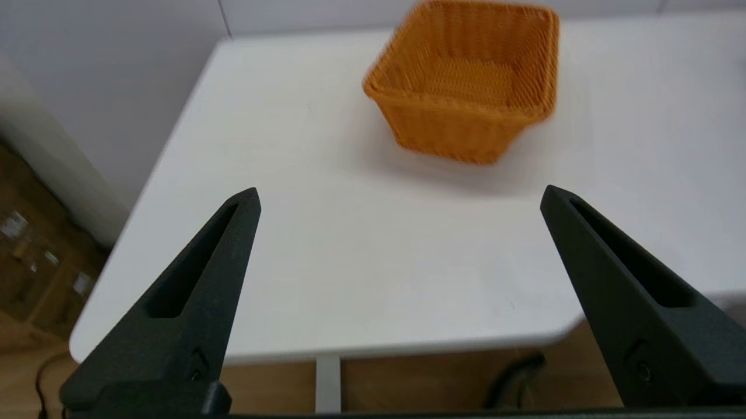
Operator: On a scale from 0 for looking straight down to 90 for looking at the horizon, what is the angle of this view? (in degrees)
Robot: approx. 42°
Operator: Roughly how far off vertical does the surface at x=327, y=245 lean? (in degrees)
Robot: approx. 90°
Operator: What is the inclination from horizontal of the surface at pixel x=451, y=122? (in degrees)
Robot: approx. 69°
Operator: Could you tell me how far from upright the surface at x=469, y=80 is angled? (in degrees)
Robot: approx. 87°
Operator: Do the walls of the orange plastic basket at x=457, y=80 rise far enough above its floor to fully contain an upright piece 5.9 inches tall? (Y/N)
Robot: N
